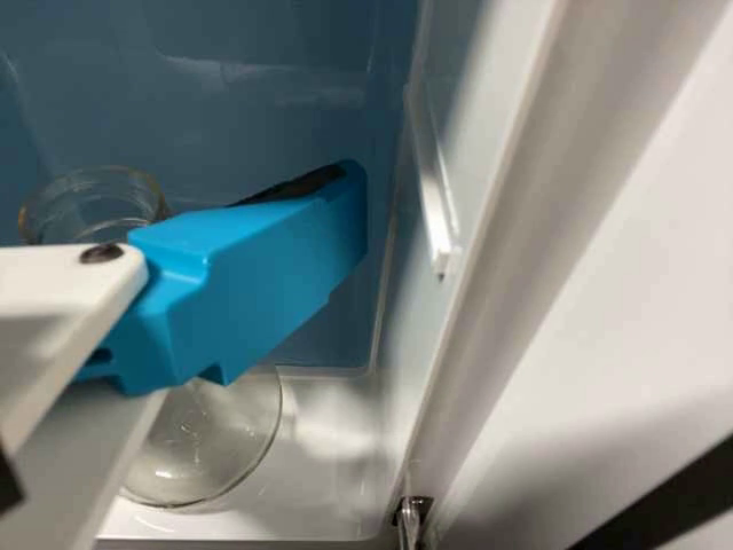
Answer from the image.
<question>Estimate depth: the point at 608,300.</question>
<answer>7.4 cm</answer>
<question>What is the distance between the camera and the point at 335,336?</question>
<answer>27.1 cm</answer>
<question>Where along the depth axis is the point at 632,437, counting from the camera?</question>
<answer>7.5 cm</answer>
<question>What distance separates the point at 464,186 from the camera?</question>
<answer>9.1 cm</answer>
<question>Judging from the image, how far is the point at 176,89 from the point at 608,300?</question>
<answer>27.9 cm</answer>
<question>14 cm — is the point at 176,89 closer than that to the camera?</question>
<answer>no</answer>
